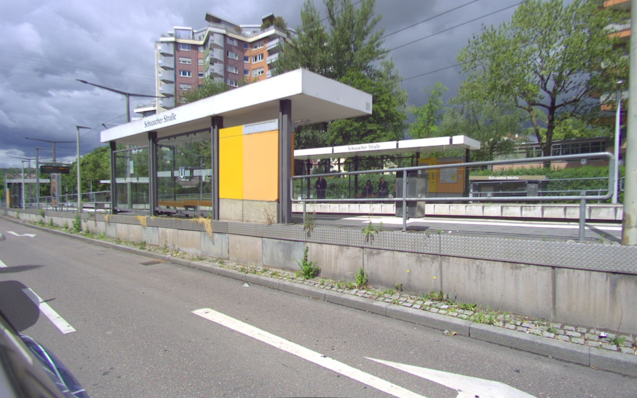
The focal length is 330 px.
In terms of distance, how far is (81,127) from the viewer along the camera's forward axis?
51.8ft

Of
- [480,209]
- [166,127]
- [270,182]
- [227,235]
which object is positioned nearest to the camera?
[270,182]

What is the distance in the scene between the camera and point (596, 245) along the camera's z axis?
325 centimetres

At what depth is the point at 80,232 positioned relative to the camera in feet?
49.0

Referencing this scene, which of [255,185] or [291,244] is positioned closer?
[291,244]

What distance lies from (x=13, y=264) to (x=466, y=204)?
1406 centimetres

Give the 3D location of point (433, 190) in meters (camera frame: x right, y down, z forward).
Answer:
(5.57, -0.32, 15.31)

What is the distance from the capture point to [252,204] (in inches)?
270

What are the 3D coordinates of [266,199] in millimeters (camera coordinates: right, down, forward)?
(-927, 36, 6545)

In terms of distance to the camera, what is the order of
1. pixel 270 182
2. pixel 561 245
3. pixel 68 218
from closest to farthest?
pixel 561 245 → pixel 270 182 → pixel 68 218

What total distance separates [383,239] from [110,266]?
254 inches

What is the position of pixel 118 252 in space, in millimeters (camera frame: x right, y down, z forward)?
(-5792, 1592, 9825)

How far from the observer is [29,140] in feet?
144

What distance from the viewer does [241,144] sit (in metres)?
7.08

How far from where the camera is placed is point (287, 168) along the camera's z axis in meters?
6.23

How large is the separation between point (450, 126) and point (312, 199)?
115 ft

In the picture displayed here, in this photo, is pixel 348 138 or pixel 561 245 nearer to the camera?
pixel 561 245

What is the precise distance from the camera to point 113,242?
1143cm

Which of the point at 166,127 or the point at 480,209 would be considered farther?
the point at 480,209

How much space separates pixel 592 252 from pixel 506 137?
114 ft

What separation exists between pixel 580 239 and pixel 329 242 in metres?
3.24

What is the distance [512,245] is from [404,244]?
1.30 metres

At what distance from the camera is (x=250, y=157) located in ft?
22.5
